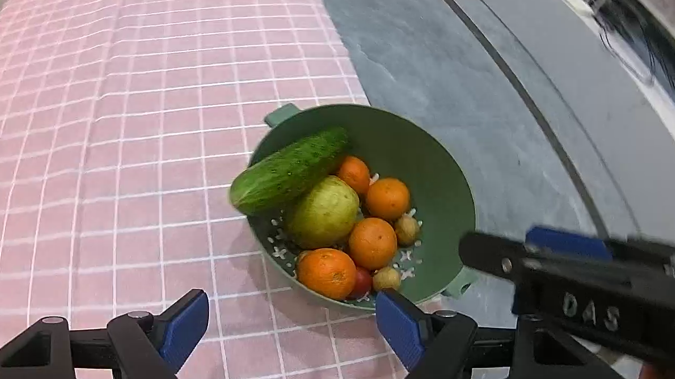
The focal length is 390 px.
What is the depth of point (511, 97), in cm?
116.4
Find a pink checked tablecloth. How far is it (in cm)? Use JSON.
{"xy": [105, 115], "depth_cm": 43.7}
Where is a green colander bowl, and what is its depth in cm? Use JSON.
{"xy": [438, 167], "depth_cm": 36.7}
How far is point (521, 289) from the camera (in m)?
0.138
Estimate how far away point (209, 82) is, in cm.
47.8
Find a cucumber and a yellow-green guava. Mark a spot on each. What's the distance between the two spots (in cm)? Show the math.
Cucumber: pixel (290, 170), depth ≈ 30.5 cm
Yellow-green guava: pixel (325, 212), depth ≈ 33.4 cm
Offset across the image ≈ 4.5 cm
Depth offset = 33.4 - 30.5 = 2.9 cm
Straight-line distance = √(offset across the image² + depth offset²) = √(4.5² + 2.9²) = 5.4 cm
